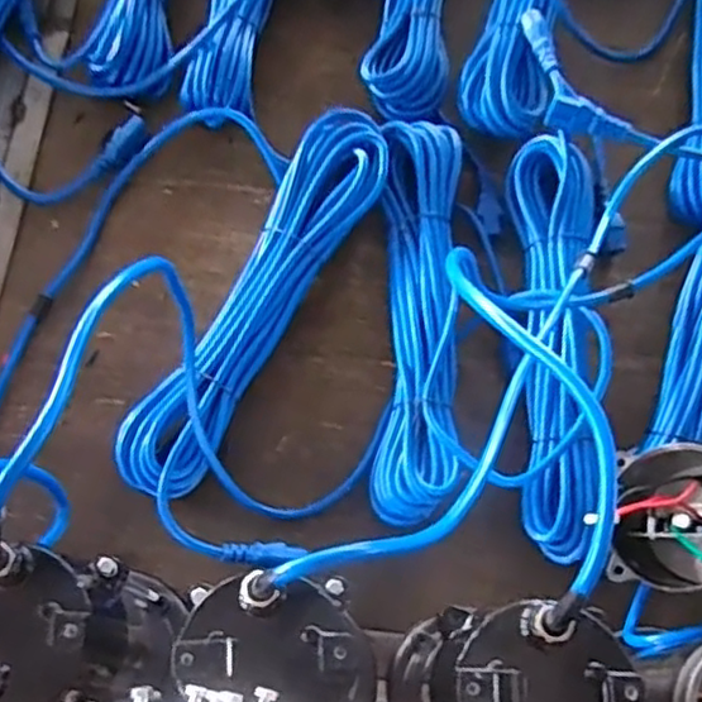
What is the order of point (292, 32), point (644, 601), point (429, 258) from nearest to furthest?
point (644, 601) < point (429, 258) < point (292, 32)

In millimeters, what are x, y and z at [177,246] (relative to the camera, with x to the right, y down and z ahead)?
(-153, -87, 719)

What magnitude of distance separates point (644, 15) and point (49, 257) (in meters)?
0.603

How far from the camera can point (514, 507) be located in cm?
60.4

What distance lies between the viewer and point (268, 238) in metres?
0.680

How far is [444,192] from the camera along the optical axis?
0.708 metres

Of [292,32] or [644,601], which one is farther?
[292,32]

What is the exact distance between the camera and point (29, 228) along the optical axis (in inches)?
28.53

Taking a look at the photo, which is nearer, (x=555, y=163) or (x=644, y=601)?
(x=644, y=601)

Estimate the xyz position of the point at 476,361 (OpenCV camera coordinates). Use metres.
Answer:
(0.108, 0.013, 0.711)

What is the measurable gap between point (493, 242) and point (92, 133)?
0.378 meters

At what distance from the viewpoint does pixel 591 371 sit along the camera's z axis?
0.621m

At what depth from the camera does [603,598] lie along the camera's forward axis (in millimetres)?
591

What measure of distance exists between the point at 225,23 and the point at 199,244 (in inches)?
7.78

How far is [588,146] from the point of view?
0.754m

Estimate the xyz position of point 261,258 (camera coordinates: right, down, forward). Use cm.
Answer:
(-7.5, -7.1, 67.4)

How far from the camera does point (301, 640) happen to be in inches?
14.44

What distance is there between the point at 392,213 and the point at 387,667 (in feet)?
1.216

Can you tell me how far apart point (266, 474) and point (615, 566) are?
0.886 ft

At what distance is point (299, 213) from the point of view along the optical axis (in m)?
0.685

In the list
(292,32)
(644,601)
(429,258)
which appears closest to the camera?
(644,601)

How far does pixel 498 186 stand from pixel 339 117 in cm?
15.2
